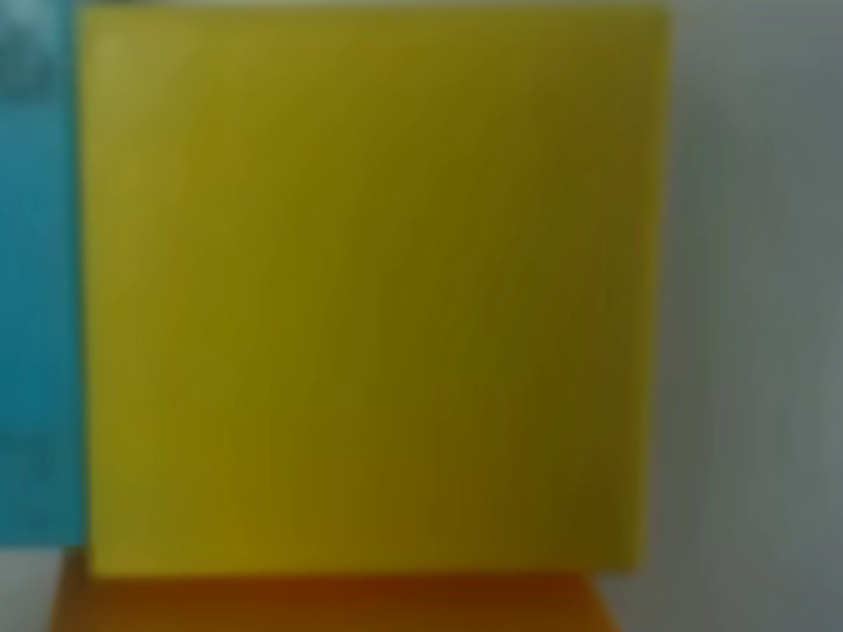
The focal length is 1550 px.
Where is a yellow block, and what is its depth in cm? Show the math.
Location: (370, 220)
Endpoints: (87, 290), (653, 290)
Size in pixels = 653 - 87 = 566 px
Real size ≈ 4.4 cm
Depth = focal length * real size / size in pixels = 1550 * 4.4 / 566 = 12.0 cm
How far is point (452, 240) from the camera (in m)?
0.119
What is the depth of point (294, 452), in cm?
12.1
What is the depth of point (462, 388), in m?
0.121
